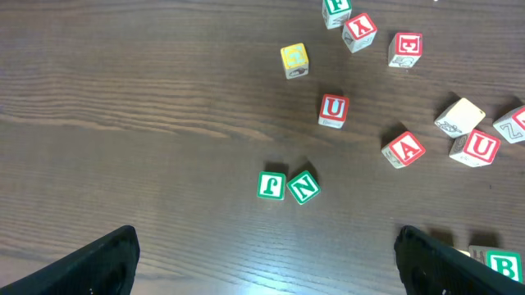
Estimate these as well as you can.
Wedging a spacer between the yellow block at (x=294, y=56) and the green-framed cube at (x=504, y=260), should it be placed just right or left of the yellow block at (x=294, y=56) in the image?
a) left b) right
b) right

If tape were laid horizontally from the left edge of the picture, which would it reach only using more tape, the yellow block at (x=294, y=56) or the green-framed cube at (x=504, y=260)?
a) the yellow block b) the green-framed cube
b) the green-framed cube

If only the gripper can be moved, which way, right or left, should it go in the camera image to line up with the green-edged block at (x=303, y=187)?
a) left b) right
b) right

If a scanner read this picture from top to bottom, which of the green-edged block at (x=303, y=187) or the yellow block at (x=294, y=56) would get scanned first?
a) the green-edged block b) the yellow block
b) the yellow block

